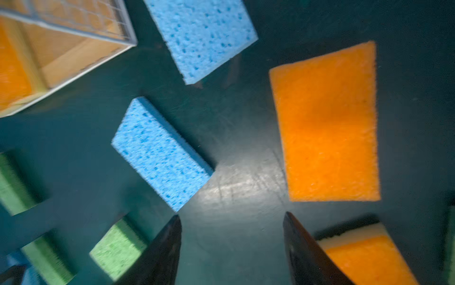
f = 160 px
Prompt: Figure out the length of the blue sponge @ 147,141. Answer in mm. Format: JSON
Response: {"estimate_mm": 118}

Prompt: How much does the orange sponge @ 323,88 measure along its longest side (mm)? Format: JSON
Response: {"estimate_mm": 113}

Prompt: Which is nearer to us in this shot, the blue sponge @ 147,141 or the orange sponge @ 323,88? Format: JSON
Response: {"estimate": "orange sponge"}

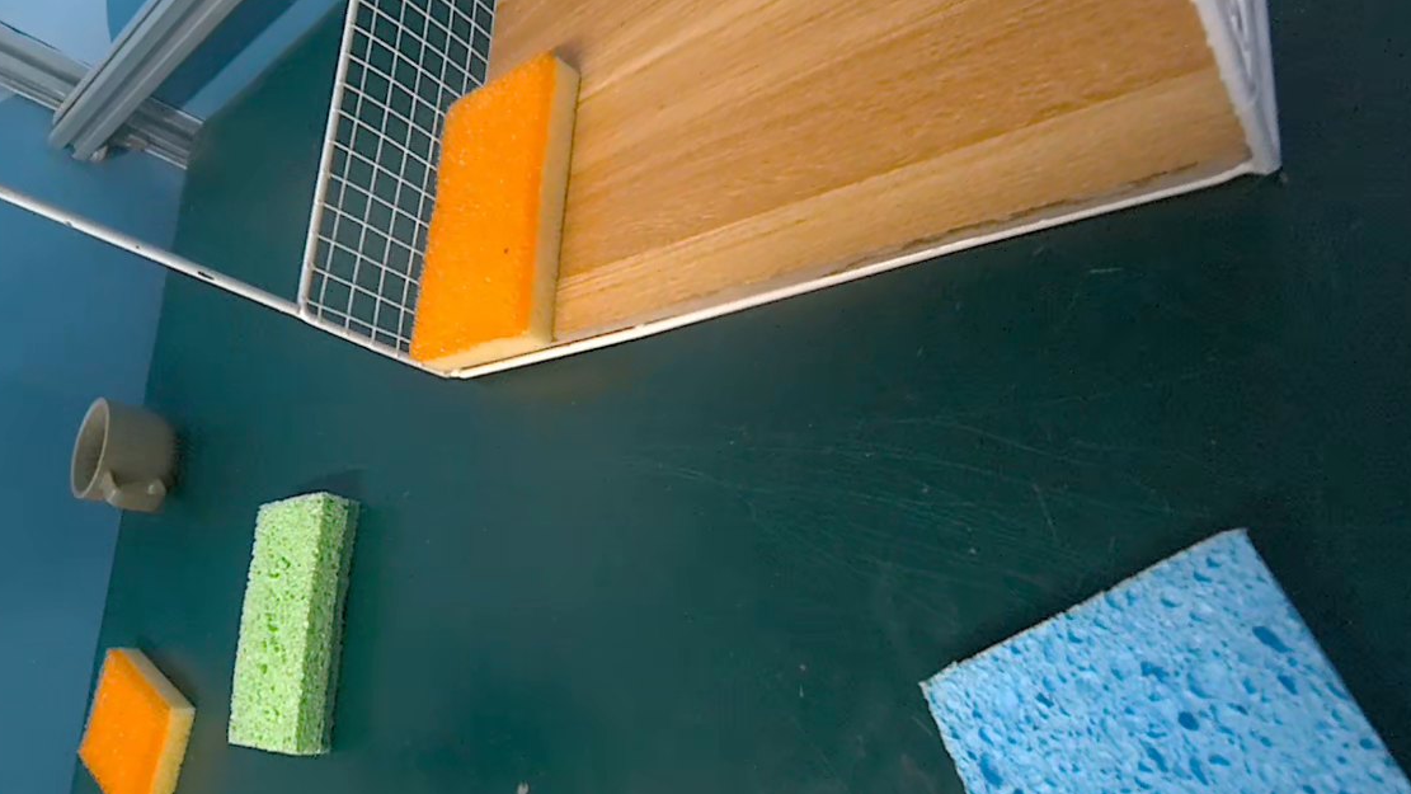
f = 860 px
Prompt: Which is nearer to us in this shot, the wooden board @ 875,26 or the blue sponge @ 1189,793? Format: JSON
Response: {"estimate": "blue sponge"}

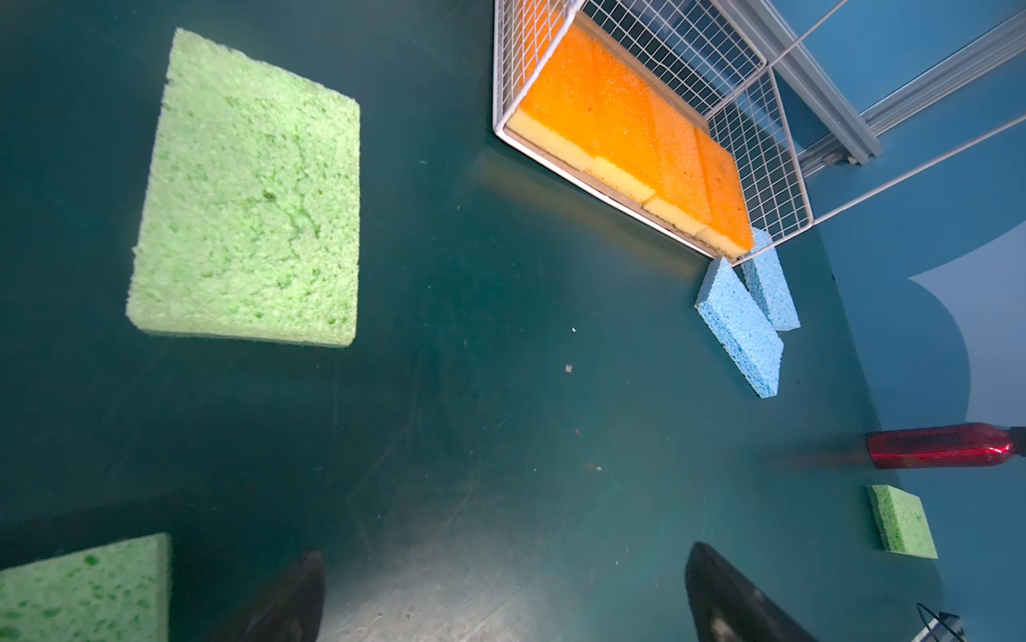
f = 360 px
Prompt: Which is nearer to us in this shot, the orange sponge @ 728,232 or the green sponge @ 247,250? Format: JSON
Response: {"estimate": "green sponge"}

